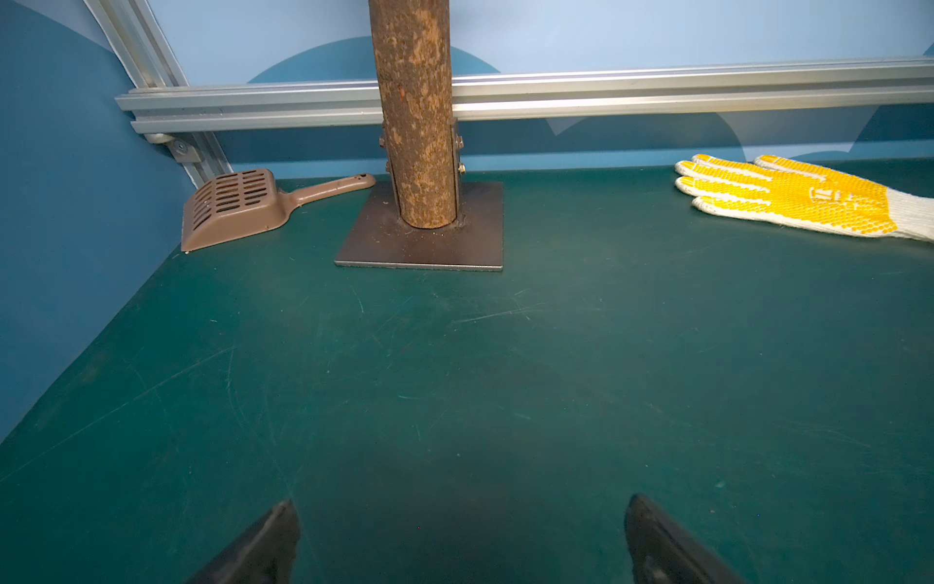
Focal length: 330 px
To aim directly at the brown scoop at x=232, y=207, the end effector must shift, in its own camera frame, up.
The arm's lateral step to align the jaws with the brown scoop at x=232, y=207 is 0.218 m to the left.
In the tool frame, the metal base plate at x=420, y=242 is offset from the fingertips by 0.037 m to the left, 0.006 m up and 0.217 m forward.
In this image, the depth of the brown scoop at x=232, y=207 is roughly 0.311 m.
